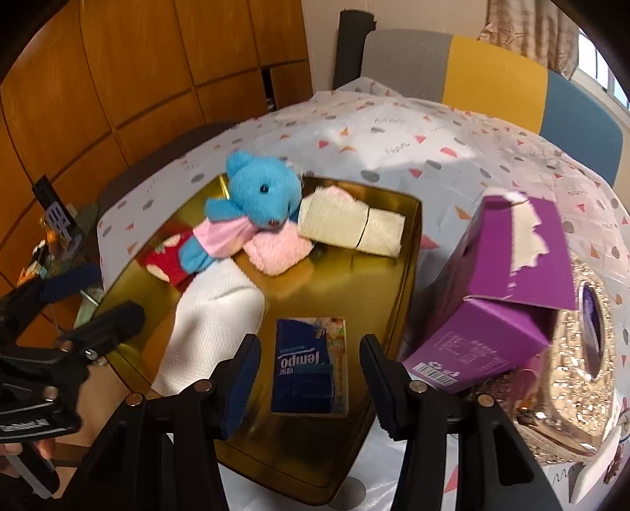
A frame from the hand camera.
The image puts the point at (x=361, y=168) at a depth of 352 millimetres.
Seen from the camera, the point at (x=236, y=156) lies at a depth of 196 millimetres.
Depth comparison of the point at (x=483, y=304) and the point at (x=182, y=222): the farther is the point at (x=182, y=222).
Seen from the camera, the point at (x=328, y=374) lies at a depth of 156 millimetres.
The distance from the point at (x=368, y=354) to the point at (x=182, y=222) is 285 millimetres.
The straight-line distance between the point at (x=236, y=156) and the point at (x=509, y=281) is 224 millimetres.
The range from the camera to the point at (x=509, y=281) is 78 millimetres.
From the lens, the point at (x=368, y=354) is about 99 millimetres away.
